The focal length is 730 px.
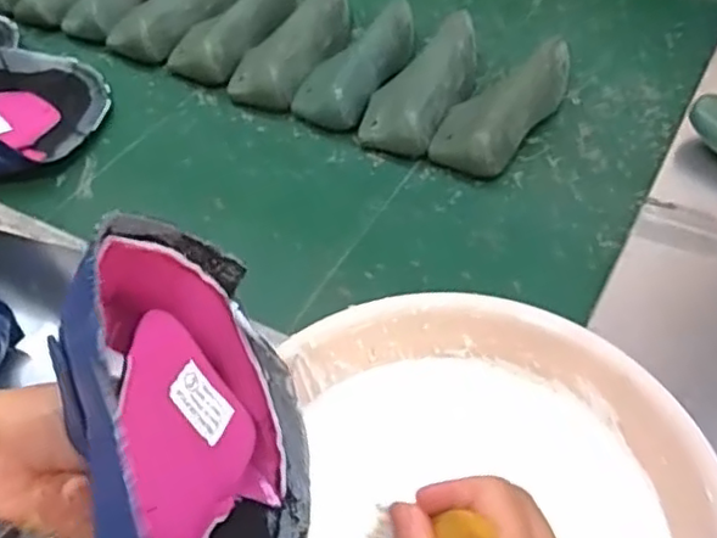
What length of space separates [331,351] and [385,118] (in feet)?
1.365

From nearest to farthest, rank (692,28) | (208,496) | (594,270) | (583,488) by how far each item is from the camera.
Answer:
1. (208,496)
2. (583,488)
3. (594,270)
4. (692,28)

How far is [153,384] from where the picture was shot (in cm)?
31.2

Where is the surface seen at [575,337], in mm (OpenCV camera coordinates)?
(144, 46, 488)

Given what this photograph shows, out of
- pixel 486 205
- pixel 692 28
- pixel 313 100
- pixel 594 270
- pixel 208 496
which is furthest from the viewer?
pixel 692 28

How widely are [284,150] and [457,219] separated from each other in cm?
22.6

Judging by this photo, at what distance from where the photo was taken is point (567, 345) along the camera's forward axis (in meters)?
0.489

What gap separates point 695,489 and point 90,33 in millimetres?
918

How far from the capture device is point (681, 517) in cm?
42.9

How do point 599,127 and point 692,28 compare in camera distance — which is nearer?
point 599,127

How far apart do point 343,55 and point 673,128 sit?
1.299 ft

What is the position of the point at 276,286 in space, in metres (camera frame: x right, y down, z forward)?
(-0.079, 0.017, 0.708)

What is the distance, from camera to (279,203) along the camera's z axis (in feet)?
2.623

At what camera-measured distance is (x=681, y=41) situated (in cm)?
96.0

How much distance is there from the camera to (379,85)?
885 mm

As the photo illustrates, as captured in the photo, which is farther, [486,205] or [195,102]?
[195,102]

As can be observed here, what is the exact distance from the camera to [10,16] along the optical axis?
105.4 cm

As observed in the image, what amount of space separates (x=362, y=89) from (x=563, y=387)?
48.8cm

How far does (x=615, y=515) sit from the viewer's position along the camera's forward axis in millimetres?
453

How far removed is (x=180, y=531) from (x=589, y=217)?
58.4 centimetres

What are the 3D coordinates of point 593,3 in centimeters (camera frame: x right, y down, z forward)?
(33.1, -37.5, 104.1)

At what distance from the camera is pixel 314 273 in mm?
727

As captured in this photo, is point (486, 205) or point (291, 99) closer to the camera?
point (486, 205)
